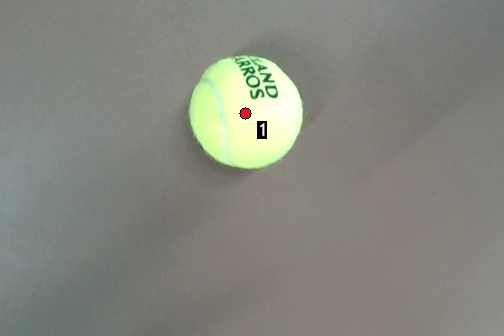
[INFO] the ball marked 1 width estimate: 6.6 cm.
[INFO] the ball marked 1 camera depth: 22.7 cm.
